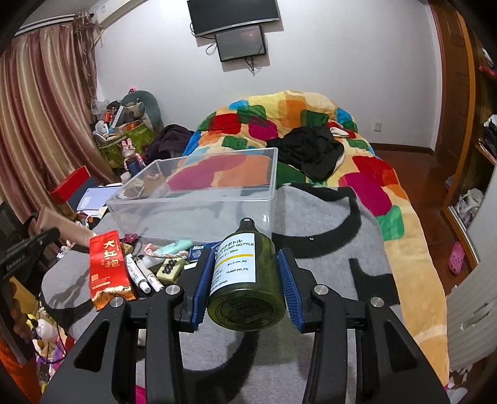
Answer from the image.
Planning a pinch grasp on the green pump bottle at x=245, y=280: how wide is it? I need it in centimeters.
I'd say 3.5 centimeters.
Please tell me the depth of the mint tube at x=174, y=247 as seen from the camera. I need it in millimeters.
Looks like 232 millimeters.
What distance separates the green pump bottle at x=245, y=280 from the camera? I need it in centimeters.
Maybe 8.4 centimeters.
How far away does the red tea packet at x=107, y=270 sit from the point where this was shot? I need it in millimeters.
Estimated at 186 millimeters.
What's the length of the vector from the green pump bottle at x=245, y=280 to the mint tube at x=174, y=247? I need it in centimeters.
Approximately 17.4 centimeters.
